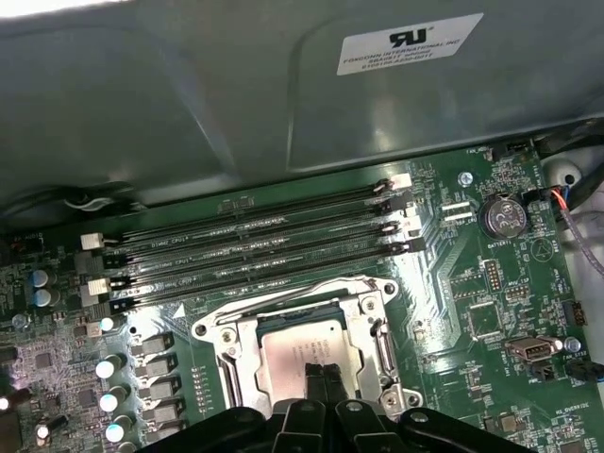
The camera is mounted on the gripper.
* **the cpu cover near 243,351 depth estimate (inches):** 6.9
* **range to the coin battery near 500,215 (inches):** 7.4
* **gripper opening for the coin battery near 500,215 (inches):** 0.9
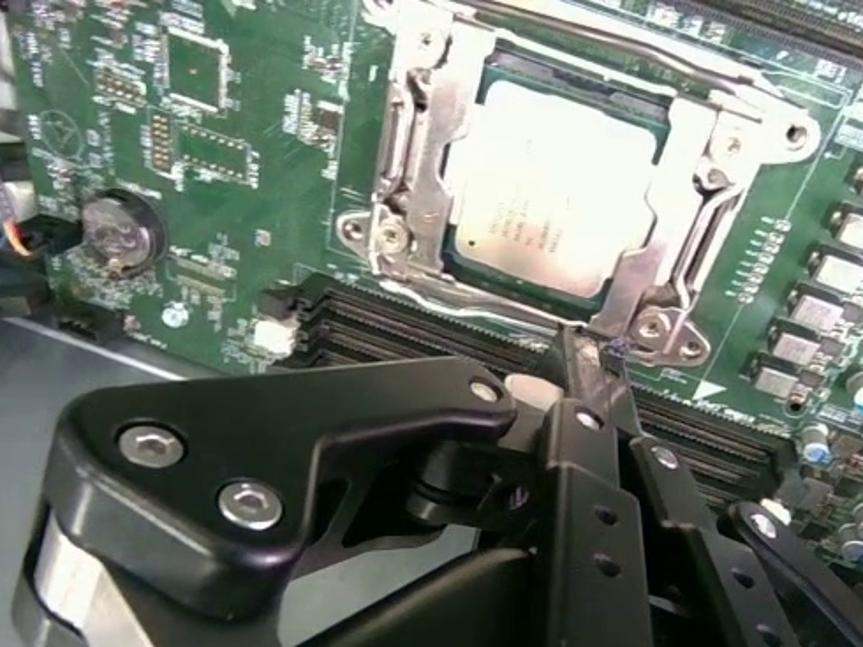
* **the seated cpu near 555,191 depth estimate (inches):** 6.3
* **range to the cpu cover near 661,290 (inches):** 6.7
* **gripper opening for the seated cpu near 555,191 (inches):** 1.8
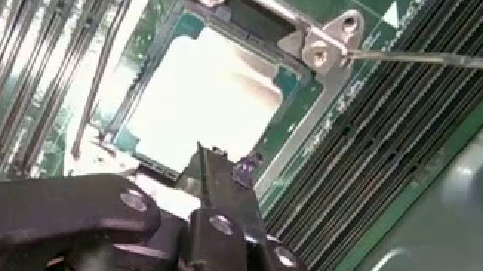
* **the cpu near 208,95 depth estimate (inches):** 7.7
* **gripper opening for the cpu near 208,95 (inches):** 1.7
